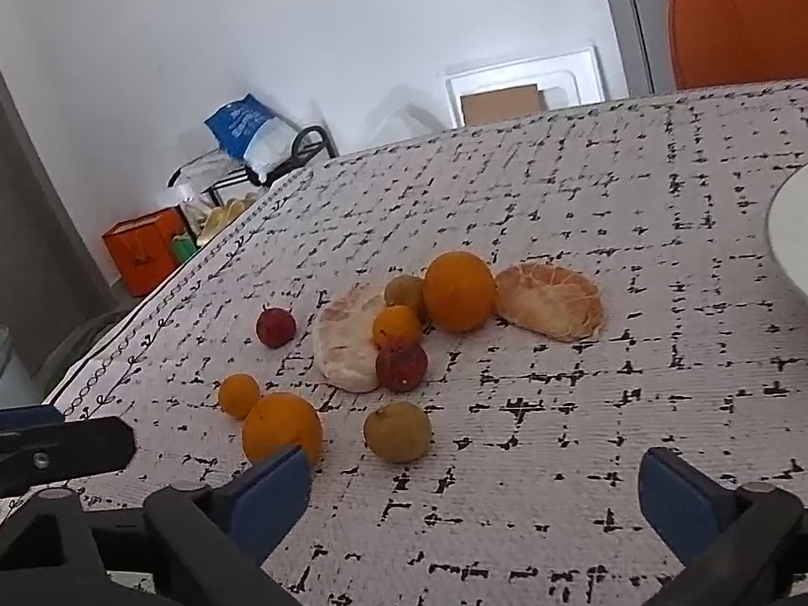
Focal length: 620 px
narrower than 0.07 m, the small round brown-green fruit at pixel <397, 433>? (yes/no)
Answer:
yes
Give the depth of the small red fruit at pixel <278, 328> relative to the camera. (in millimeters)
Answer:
That's 364 mm.
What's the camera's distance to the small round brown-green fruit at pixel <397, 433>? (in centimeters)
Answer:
About 24.7 cm.
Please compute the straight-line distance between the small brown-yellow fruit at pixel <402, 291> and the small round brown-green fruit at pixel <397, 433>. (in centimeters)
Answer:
Close to 10.7 cm.
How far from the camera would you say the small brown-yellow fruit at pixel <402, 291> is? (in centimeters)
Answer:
Maybe 33.6 cm.
